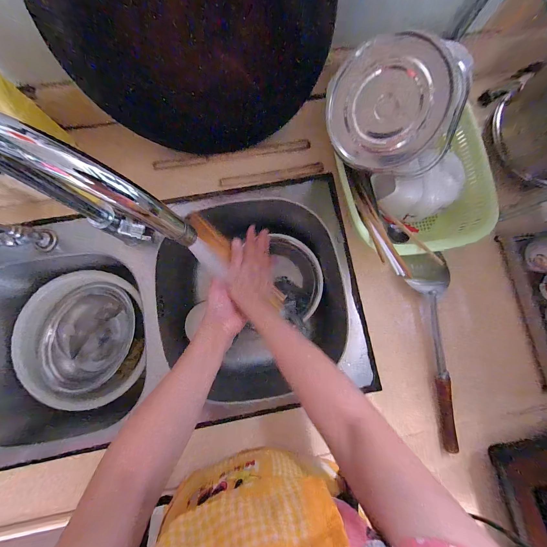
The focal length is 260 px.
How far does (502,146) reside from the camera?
0.515 m

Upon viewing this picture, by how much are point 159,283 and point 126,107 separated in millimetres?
303

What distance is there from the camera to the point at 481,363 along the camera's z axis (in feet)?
1.600

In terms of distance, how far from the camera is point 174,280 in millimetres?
530

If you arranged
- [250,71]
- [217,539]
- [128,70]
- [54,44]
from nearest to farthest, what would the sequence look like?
[217,539]
[54,44]
[128,70]
[250,71]

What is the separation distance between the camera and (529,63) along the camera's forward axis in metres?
0.476

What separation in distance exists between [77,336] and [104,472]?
0.411 meters

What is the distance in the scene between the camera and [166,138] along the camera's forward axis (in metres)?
0.480

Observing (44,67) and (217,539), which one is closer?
(217,539)

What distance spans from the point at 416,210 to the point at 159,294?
0.518 meters

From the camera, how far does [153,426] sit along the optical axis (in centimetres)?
30.0

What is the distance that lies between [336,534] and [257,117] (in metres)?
0.561

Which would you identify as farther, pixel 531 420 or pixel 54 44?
pixel 531 420

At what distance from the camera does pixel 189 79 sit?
42.3cm

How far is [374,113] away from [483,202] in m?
0.300

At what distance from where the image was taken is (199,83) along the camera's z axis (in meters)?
0.431

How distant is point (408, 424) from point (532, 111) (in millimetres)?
604

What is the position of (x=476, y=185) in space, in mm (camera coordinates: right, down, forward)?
(361, -157, 456)

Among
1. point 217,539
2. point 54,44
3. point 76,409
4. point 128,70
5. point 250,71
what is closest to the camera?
point 217,539

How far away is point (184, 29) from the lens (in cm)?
37.5

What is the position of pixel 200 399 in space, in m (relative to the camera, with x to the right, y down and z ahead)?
(-0.099, 0.173, 0.351)

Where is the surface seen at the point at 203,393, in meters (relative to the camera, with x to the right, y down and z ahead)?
(-0.098, 0.167, 0.356)

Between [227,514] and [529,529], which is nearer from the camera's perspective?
[227,514]
